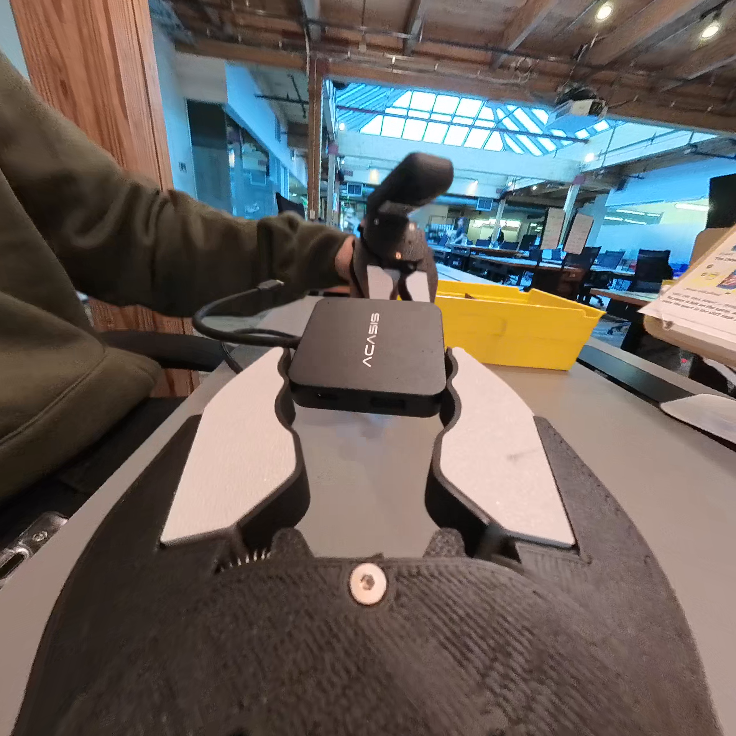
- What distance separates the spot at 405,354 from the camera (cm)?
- About 12.1 cm.
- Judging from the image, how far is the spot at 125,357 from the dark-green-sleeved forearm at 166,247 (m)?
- About 0.143 m.
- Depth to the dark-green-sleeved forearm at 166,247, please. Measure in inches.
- About 14.6 in.
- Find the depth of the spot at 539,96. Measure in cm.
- About 454.3 cm.
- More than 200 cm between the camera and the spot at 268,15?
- Yes.
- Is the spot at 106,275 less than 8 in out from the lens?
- No.
